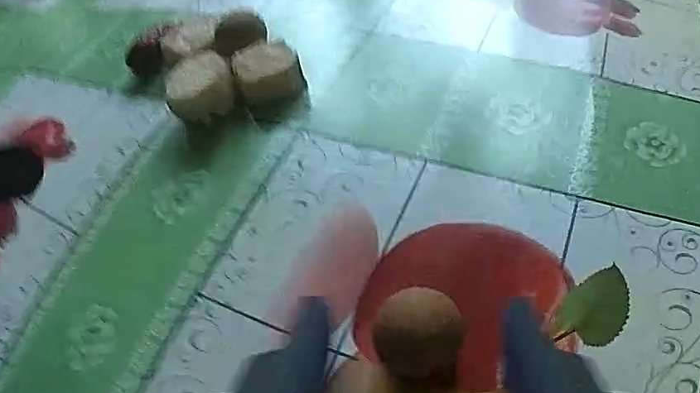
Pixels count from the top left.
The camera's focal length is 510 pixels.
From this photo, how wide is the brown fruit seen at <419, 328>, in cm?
Looks like 2.1 cm.
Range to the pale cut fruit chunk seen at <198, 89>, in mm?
Around 172 mm.
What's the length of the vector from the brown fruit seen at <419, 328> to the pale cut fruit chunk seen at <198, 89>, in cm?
11.8 cm
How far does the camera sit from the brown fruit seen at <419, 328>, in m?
0.112 m or so.
